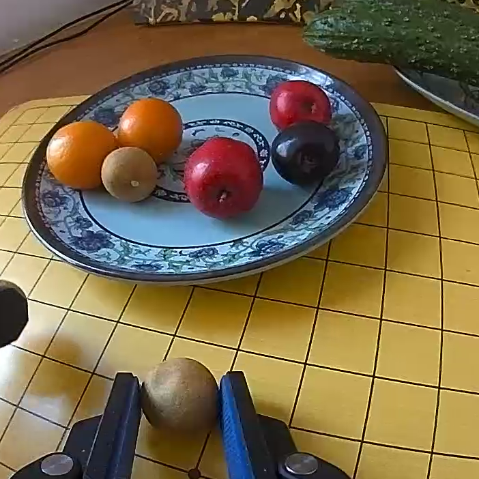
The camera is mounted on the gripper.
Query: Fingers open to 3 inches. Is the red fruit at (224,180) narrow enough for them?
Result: Yep
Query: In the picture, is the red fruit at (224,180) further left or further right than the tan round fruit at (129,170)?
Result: Right
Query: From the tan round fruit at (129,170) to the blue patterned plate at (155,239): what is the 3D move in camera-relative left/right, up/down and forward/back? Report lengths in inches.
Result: Right 0.4 inches; down 1.2 inches; back 0.1 inches
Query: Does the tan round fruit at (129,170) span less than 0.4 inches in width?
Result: Nope
